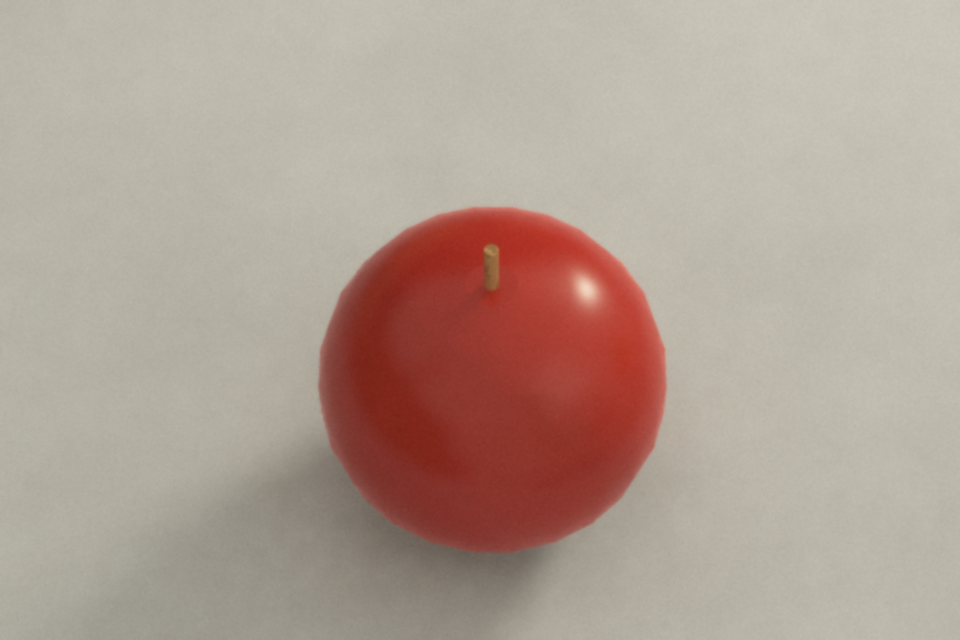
point column 529, row 281 depth value (inches) ... 16.1
point column 141, row 627 depth estimate (inches) ... 17.2
point column 905, row 170 or point column 382, row 483 farther away ... point column 905, row 170
point column 353, row 434 camera depth (inches) ... 16.3
